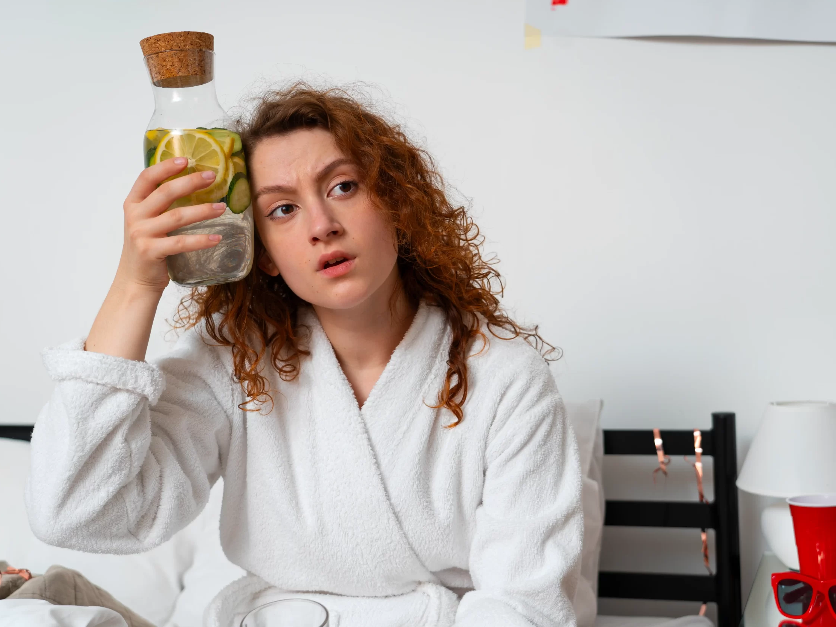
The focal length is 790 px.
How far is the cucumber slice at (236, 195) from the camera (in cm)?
95.0
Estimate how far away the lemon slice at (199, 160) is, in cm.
90.4
